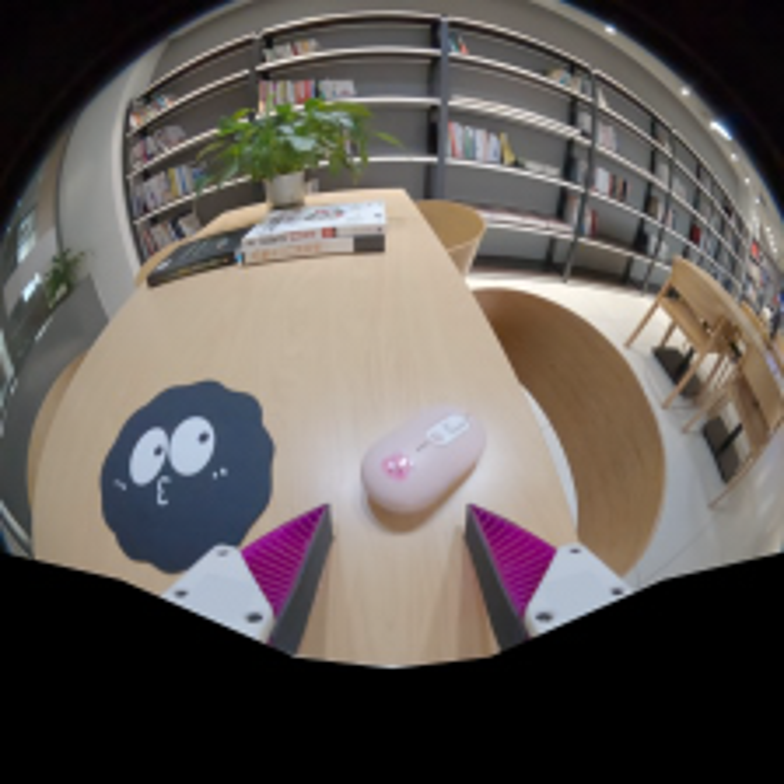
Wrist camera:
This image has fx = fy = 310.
Q: Suppose someone at the camera is told the potted plant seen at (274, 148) is leftward of the mouse. Were they told the truth?
A: yes
Q: If you reflected this image in a mirror held along its bottom edge, would the reflection show the potted plant to the right or left of the mouse?
A: left
